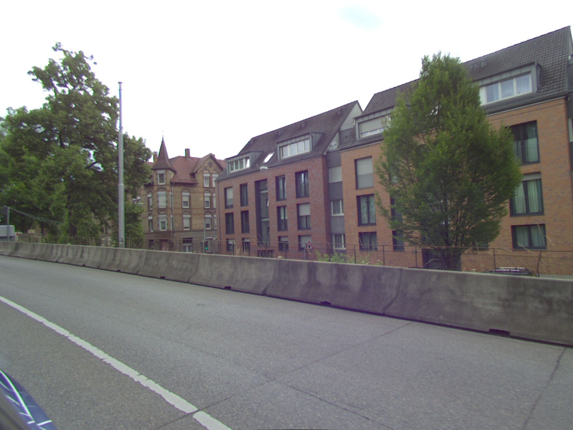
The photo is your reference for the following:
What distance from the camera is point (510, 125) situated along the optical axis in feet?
29.7

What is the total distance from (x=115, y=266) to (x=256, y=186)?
23983mm

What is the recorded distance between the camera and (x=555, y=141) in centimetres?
1821

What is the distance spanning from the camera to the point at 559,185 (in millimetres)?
18050

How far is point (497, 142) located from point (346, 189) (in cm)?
1882

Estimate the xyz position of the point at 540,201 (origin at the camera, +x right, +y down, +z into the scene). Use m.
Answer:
(13.77, -0.72, 18.90)

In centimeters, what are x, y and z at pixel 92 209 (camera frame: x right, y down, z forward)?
(-1270, -39, 2382)

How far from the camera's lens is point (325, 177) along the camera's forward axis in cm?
2988

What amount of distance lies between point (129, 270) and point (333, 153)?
68.3 ft

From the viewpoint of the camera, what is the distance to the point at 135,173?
1032 inches

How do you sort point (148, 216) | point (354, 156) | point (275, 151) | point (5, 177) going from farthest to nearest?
point (148, 216) > point (5, 177) > point (275, 151) > point (354, 156)

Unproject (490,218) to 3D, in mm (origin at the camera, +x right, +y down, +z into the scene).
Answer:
(5817, 97, 9969)

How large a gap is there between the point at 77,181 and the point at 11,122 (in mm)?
4736

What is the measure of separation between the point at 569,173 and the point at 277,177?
73.2 ft

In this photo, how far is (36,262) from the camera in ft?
50.5

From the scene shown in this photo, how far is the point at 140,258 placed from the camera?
12.2 m

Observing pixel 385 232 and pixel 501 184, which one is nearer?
pixel 501 184

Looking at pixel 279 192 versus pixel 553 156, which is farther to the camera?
pixel 279 192

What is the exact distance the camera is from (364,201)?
2728cm

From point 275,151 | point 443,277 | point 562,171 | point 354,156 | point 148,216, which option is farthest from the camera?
point 148,216

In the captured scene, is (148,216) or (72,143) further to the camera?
(148,216)

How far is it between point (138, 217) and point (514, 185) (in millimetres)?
23255

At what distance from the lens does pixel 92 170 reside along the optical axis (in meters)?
21.2
